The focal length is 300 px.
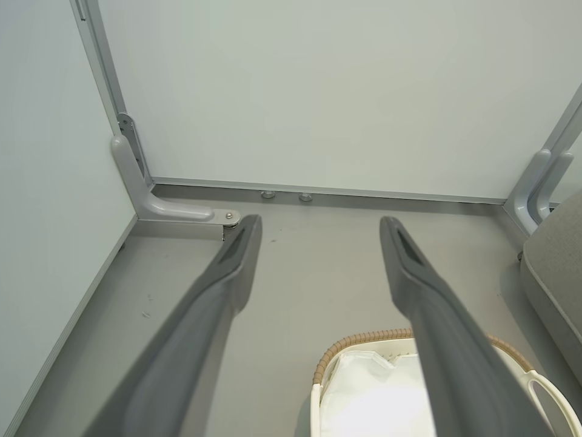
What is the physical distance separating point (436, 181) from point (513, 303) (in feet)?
1.05

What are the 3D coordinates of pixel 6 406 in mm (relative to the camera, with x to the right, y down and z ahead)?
(-328, 218, 345)

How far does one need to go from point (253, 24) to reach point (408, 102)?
332 millimetres

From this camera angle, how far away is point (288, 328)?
0.55 meters

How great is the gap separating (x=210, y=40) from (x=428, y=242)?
0.65 m

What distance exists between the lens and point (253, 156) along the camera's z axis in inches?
26.66

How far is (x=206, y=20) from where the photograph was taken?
0.50 metres

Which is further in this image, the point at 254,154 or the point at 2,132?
the point at 254,154

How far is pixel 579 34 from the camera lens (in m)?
0.48

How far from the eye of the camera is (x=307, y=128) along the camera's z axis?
0.63 meters

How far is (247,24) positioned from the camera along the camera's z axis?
502mm

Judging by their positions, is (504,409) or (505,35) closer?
(504,409)

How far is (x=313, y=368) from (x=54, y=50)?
0.58 m

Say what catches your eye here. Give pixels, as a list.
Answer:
- looped handle [554,394]

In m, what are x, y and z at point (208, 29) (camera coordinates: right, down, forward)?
(-0.142, -0.328, 0.508)

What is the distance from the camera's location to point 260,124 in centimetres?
62.4

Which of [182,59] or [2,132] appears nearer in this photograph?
[2,132]

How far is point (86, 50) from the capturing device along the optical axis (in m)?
0.42
